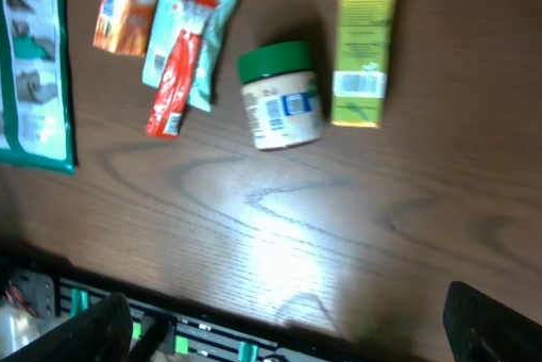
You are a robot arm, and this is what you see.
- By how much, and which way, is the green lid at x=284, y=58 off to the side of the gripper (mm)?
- right by 2 millimeters
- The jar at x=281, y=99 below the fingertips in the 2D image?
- no
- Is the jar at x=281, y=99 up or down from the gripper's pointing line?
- up
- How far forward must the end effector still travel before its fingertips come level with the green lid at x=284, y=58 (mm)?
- about 222 millimeters
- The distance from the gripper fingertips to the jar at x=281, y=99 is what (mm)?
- about 214 millimeters
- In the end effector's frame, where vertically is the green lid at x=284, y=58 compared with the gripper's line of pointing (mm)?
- up by 53 millimeters
